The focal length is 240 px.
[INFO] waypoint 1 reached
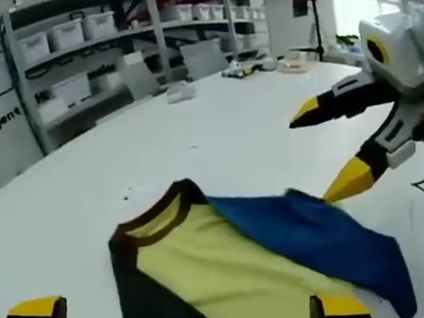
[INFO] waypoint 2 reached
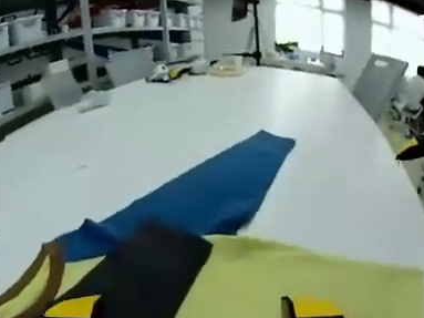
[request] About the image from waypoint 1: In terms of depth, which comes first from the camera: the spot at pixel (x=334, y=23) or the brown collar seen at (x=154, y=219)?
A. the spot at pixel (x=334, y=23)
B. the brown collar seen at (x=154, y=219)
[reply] B
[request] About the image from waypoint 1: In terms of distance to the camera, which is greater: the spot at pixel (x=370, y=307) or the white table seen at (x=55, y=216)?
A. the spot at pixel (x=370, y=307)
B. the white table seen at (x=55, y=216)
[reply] B
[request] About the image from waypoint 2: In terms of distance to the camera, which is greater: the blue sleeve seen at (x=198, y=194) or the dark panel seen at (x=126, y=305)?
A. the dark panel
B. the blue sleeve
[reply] B
